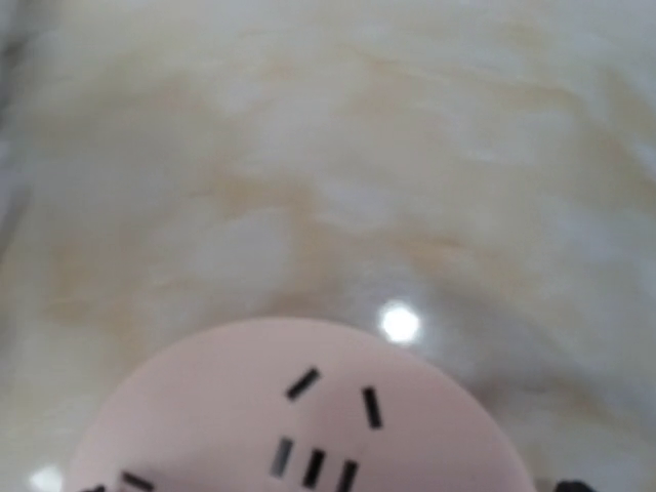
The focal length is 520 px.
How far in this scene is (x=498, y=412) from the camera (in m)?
0.113

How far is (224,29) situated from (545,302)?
120 mm

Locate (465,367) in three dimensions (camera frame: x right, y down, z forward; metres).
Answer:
(0.033, 0.028, 0.117)

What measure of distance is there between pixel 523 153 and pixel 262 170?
68 millimetres

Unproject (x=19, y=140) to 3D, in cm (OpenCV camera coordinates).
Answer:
(-9.7, -3.4, 15.2)

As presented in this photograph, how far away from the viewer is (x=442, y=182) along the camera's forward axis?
129mm

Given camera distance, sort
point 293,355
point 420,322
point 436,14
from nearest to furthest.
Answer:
point 293,355 < point 420,322 < point 436,14

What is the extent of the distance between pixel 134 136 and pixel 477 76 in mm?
98

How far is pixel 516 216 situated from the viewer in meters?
0.124

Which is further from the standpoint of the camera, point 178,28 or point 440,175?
point 178,28

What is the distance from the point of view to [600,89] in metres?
0.130

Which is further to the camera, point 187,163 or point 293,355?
point 187,163

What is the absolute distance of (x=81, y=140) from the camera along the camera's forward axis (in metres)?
0.148

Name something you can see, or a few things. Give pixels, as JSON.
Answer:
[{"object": "round pale-pink socket disc", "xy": [298, 421]}]

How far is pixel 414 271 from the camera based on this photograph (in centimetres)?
12.5

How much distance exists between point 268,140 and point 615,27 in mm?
107

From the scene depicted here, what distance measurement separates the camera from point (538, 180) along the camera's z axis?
0.126m

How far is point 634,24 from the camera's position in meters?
0.134
